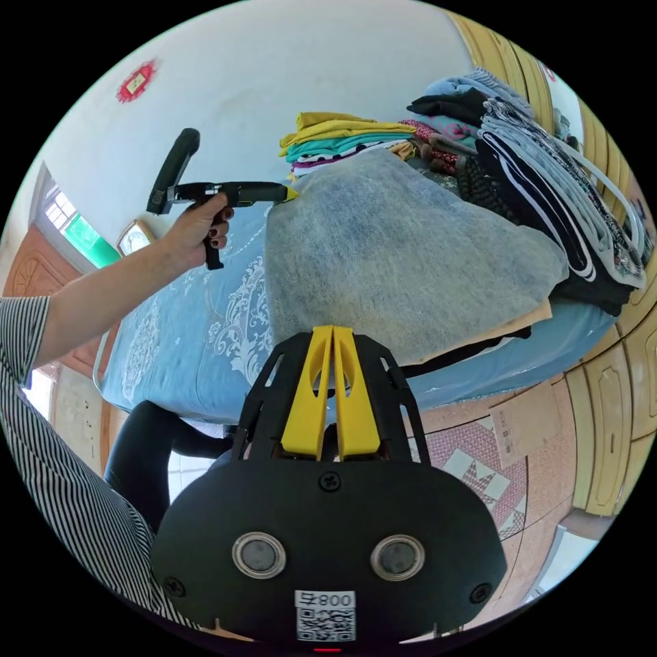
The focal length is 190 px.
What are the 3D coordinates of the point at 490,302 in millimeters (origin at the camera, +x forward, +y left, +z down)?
(138, -149, -28)

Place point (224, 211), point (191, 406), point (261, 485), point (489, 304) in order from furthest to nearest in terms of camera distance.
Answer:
1. point (191, 406)
2. point (224, 211)
3. point (489, 304)
4. point (261, 485)

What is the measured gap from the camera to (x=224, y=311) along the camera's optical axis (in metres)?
0.374

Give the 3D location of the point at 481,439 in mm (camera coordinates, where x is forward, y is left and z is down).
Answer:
(461, -514, 353)

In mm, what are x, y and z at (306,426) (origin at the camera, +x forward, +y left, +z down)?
(66, 8, 34)

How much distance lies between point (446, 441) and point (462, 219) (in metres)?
0.644

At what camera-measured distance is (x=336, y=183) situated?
0.750 feet

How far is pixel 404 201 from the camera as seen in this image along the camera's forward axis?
0.193 meters

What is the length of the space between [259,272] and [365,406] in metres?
0.388

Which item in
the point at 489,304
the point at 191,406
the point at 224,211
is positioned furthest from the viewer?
the point at 191,406

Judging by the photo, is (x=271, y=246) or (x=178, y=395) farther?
(x=178, y=395)

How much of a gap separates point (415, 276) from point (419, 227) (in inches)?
2.68

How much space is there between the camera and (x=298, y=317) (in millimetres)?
175

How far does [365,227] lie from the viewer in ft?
0.626

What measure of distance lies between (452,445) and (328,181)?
30.45 inches

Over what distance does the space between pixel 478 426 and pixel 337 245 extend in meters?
0.704

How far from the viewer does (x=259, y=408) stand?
0.072 meters

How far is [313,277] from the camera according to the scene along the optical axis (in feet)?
0.609

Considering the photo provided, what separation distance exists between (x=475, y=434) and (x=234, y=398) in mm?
715

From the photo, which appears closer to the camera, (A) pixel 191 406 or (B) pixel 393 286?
(B) pixel 393 286

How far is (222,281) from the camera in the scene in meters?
0.433

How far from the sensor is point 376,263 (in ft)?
0.574

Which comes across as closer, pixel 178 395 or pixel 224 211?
pixel 224 211
